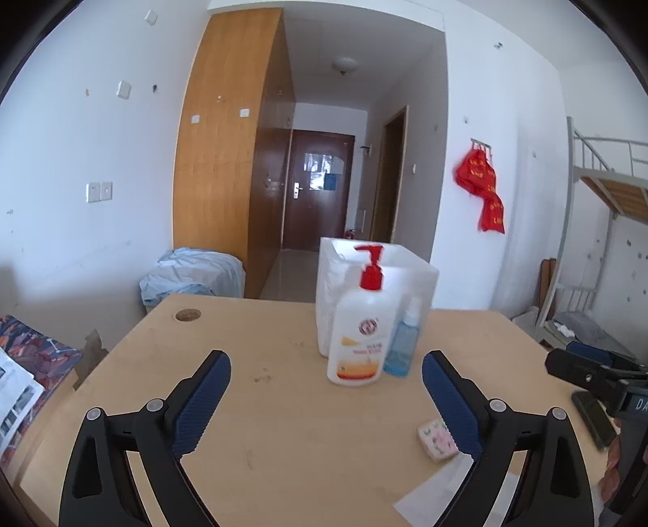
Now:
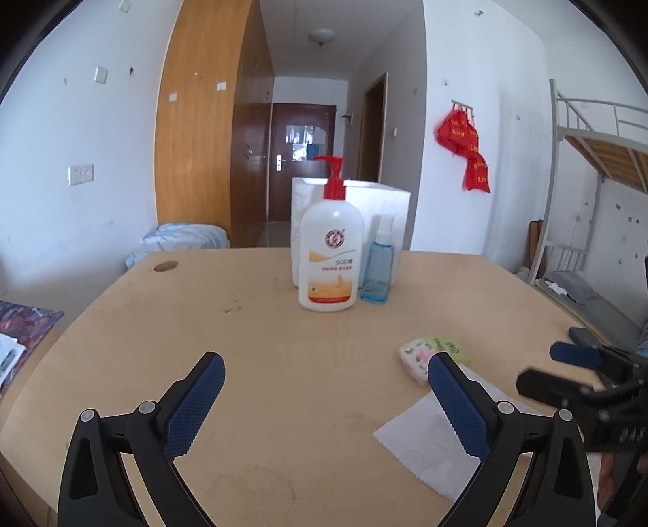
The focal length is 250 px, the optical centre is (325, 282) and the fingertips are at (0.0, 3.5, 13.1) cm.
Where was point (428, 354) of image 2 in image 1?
[443, 436]
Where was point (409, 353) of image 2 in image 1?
[427, 434]
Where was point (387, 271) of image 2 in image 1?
[412, 347]
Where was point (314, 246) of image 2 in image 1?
[349, 332]
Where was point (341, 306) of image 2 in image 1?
[367, 381]
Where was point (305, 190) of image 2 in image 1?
[339, 268]
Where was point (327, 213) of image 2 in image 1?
[362, 301]
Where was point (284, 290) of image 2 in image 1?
[311, 359]
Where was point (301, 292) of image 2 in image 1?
[330, 369]
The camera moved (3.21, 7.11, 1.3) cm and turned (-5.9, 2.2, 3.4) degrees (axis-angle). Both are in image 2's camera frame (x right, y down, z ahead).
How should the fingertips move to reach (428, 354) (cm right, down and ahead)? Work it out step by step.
In image 1: (443, 436)
Lens distortion: too large to triangulate
Estimated depth: about 23.6 cm
Right of the camera: about 10.7 cm
Down from the camera: about 7.5 cm
Offset = (right, down, depth) - fingertips = (10.7, 7.5, 23.6) - (0.0, 3.5, 13.1) = (10.7, 4.0, 10.5) cm
Would the fingertips close on that exact spot? no
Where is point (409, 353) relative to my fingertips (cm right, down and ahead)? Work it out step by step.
In image 1: (427, 434)
Lens distortion: too large to triangulate
Estimated depth: about 24.2 cm
Right of the camera: about 8.7 cm
Down from the camera: about 7.4 cm
Offset = (right, down, depth) - fingertips = (8.7, 7.4, 24.2) - (0.0, 3.5, 13.1) = (8.7, 3.9, 11.1) cm
Would the fingertips close on that exact spot? no
